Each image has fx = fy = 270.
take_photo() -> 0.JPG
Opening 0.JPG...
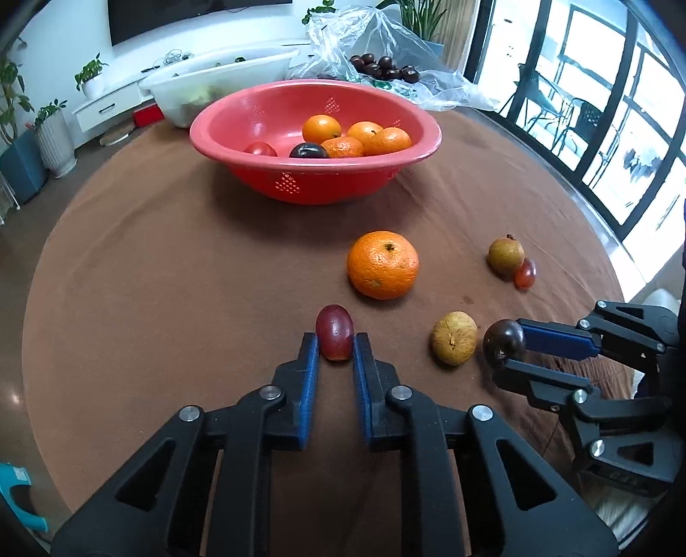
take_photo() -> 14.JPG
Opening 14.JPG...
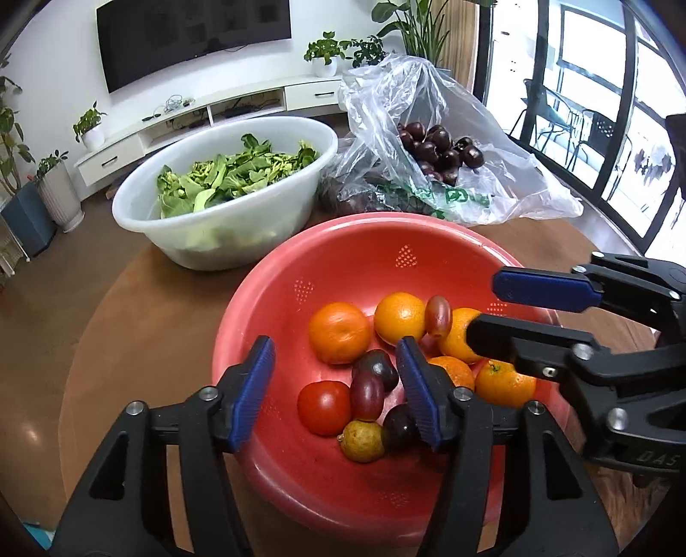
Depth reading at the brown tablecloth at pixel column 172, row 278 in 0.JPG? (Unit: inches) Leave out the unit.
5.8
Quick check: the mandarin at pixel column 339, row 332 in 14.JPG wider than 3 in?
no
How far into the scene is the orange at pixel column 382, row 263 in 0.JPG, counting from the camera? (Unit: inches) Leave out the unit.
5.2
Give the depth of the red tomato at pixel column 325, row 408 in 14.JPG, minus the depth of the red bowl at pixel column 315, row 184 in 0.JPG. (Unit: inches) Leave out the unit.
-1.1
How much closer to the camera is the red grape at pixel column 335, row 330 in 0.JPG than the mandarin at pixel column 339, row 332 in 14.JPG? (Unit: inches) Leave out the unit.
1.3
